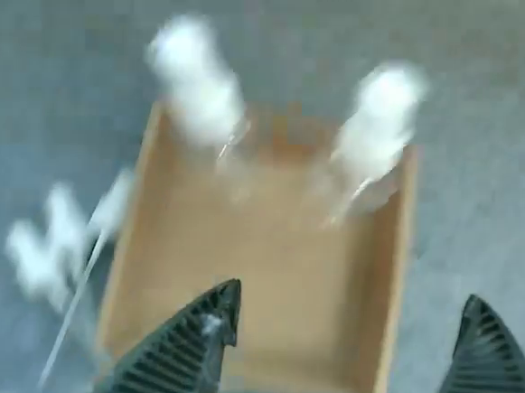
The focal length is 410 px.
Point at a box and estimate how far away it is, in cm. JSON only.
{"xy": [322, 285], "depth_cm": 25.6}
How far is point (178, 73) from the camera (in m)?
0.137
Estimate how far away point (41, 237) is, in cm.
25.2
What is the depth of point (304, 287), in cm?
25.5
